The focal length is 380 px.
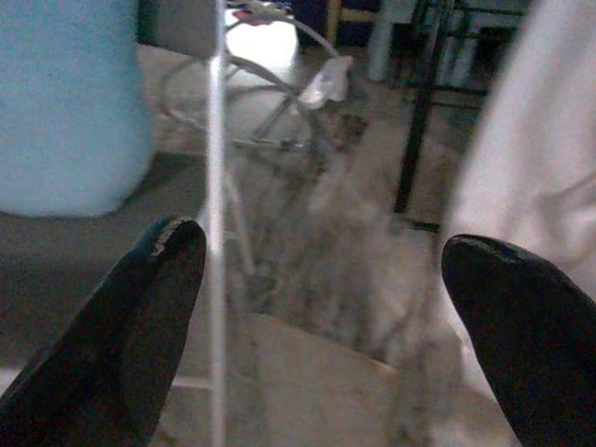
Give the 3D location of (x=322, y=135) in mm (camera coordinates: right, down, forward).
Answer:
(66, -248, 1069)

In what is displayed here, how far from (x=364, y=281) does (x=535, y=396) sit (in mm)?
824

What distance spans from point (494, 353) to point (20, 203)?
497 mm

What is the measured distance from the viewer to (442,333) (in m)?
0.80

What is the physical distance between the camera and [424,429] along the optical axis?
2.217 ft

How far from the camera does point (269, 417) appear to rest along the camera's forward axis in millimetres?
682

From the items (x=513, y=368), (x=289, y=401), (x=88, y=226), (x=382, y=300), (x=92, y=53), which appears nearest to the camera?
(x=513, y=368)

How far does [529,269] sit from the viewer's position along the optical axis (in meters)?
0.07

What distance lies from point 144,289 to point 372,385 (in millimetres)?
747

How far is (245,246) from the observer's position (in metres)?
0.76

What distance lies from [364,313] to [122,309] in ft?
2.64

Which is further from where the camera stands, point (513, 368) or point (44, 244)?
point (44, 244)

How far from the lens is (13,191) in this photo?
16.35 inches

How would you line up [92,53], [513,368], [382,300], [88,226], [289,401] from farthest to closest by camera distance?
[382,300] > [289,401] > [88,226] > [92,53] > [513,368]

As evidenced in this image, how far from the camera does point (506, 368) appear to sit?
0.247 feet

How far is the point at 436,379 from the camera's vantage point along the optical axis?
2.417ft

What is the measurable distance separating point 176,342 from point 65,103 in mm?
383

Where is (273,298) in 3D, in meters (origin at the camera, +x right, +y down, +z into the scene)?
(-0.058, 0.168, 0.842)

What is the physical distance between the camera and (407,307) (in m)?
0.84

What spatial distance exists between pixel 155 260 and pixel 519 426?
7.7 cm

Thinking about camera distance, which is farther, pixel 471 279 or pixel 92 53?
pixel 92 53

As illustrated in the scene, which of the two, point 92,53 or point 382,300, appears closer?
point 92,53

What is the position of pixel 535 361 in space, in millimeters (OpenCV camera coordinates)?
(42, 25, 67)
